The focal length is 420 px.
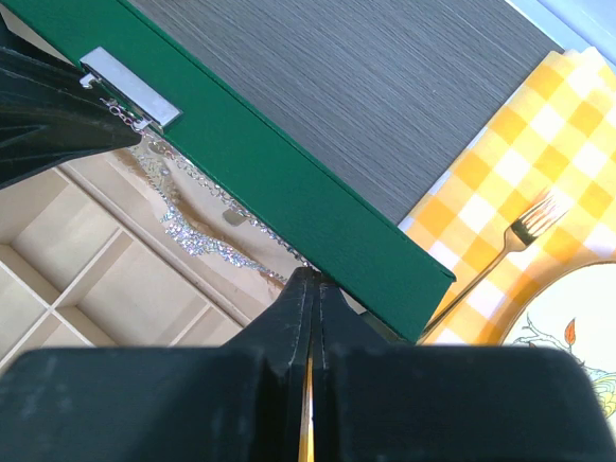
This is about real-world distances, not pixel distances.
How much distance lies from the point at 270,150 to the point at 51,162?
0.09m

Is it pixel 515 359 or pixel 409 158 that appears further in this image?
pixel 409 158

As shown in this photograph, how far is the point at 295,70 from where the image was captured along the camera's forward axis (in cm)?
35.6

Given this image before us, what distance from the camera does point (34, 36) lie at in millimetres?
136

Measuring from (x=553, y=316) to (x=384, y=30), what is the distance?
0.28 metres

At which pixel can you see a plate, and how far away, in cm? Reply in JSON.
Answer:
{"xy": [599, 349], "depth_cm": 33.4}

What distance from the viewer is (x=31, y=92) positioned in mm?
128

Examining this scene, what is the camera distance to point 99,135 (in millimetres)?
156

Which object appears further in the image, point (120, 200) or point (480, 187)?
point (480, 187)

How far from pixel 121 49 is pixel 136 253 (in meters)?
0.23

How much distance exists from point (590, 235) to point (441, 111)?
16.7cm

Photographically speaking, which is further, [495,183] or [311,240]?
[495,183]

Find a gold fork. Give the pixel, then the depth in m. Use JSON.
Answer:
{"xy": [514, 242], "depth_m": 0.347}

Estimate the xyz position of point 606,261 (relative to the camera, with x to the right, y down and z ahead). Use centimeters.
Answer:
(24.2, 2.4, 32.6)

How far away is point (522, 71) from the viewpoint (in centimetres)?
36.5

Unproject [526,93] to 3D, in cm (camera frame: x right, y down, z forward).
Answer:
(19.1, -12.0, 35.5)

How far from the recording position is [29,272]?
31.4 centimetres

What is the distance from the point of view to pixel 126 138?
0.545 feet

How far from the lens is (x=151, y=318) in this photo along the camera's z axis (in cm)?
32.8
